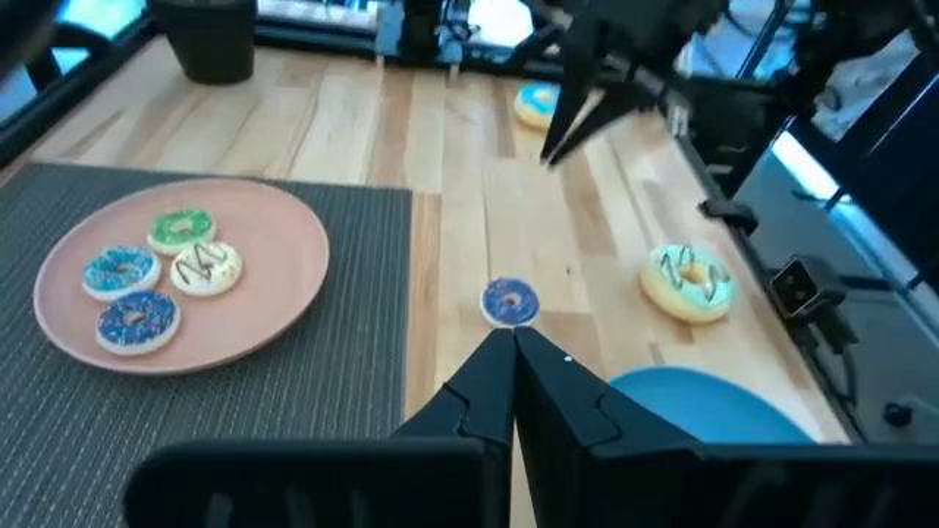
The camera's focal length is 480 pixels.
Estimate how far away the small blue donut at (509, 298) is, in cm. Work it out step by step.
Real size ~ 4.8 cm
Opposite edges: (481, 302), (539, 302)
Size in the image = 539 - 481 = 58 px
Depth = focal length * real size / size in the image = 480 * 4.8 / 58 = 39.7 cm
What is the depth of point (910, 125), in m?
2.04
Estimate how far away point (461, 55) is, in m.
0.70
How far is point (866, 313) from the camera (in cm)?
182.1
